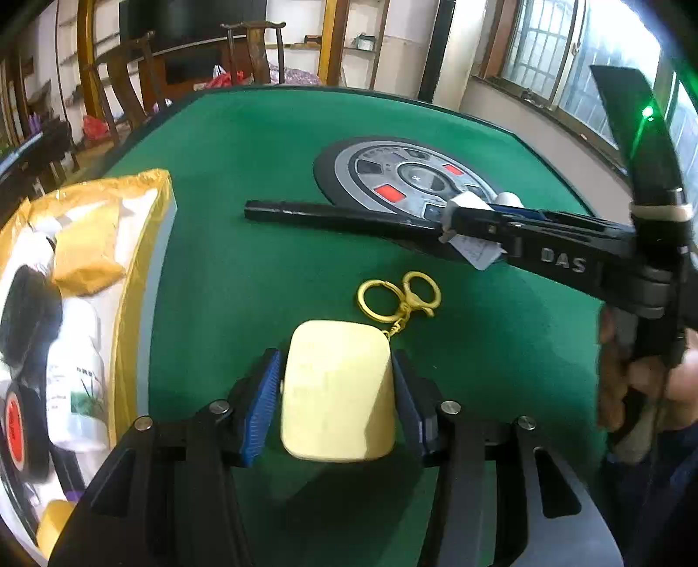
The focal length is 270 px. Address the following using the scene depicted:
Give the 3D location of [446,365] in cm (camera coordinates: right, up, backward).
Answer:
(6.1, -4.3, -13.5)

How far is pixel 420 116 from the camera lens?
1.397ft

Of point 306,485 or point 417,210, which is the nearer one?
point 306,485

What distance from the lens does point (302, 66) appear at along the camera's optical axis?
1.531m

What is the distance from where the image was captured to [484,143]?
39.6 cm

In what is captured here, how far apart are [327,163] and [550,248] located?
8.77 inches

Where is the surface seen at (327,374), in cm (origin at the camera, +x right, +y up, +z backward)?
(-0.3, -3.5, -10.5)

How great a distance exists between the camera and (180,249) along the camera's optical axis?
0.165 metres

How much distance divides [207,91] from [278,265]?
61.1cm

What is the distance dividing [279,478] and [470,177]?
1.126 ft

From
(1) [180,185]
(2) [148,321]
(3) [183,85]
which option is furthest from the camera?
(3) [183,85]

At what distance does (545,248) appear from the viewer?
8.2 centimetres

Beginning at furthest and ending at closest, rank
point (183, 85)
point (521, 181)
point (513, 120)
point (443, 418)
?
point (183, 85) → point (513, 120) → point (521, 181) → point (443, 418)

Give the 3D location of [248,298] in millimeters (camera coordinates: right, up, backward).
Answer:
(-50, -6, -148)

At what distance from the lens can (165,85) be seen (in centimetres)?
138.8

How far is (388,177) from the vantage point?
0.245 meters

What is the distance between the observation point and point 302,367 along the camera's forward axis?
0.106 metres

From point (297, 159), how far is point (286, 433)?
24.7 centimetres

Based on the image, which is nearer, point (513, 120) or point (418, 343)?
point (418, 343)

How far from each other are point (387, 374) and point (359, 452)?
35 mm

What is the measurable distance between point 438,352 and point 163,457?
13.8 centimetres

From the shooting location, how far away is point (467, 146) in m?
0.359

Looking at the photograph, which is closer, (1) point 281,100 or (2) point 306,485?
(2) point 306,485
